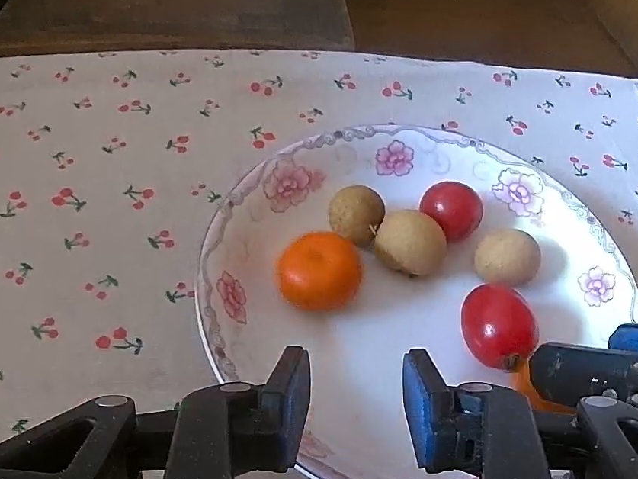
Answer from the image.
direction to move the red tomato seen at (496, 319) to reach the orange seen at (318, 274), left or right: left
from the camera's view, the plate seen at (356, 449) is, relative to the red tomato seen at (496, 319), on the left.
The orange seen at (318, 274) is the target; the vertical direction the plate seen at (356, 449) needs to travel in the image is up.
